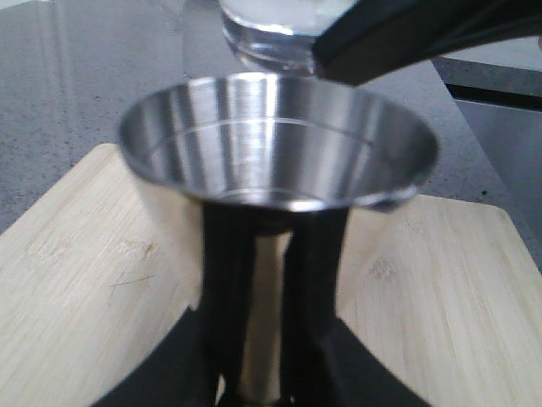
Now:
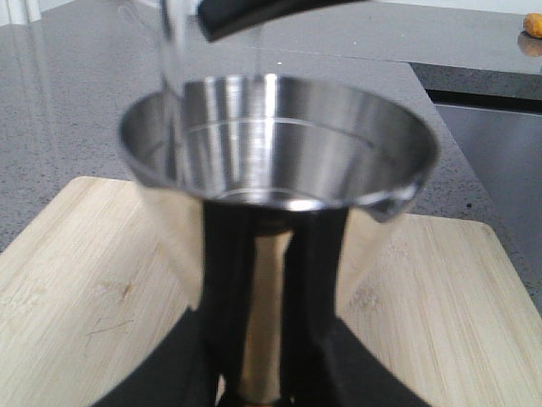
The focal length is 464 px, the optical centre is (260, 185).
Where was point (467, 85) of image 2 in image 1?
[486, 81]
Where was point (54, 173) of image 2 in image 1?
[77, 141]
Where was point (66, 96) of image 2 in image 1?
[89, 71]
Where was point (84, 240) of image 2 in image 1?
[108, 201]
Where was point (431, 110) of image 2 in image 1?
[449, 103]
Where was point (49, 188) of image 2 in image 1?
[72, 154]
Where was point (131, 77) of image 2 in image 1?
[152, 56]
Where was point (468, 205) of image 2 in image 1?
[484, 192]
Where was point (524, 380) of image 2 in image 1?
[534, 352]
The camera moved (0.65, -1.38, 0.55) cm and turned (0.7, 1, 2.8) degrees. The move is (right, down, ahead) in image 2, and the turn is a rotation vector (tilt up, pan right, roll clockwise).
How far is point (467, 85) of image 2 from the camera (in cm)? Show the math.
Same point in image 1: (486, 81)
Lens distortion: small
Without the rotation = (486, 81) rotated by (-0.7, -1, -2.8) degrees = (470, 77)
Shift in y = 77 - 85 = -8 px, too small to triangulate
Depth by eye ≈ 72.3 cm
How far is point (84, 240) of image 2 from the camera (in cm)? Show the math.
Same point in image 1: (108, 201)
Lens distortion: small
Without the rotation = (108, 201) rotated by (-0.7, -1, -2.8) degrees = (100, 214)
Shift in y = 214 - 240 = -26 px
Pixels from centre = 214 - 185 = 29 px
Depth = (focal length * move down - pixels from centre * move ahead) / shift = (464 * (-1.38) - 29 * 0.55) / (-26) = (-640.32 - 15.95) / (-26) = -656.27 / (-26) = 25.2 cm
